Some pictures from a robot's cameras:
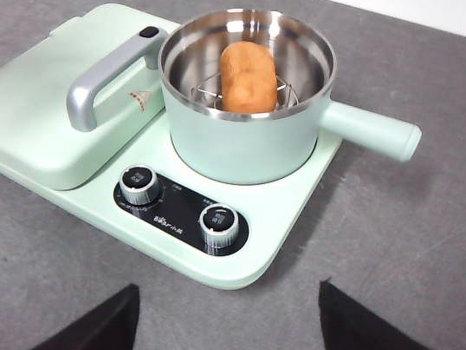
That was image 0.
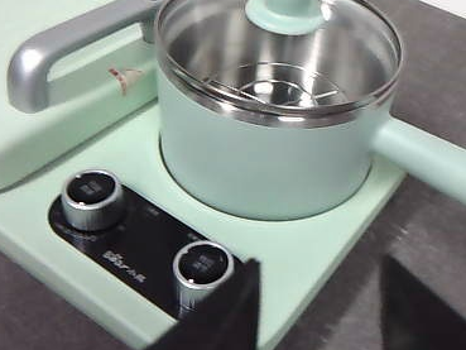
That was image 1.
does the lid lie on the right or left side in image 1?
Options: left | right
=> right
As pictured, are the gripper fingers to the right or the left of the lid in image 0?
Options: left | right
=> right
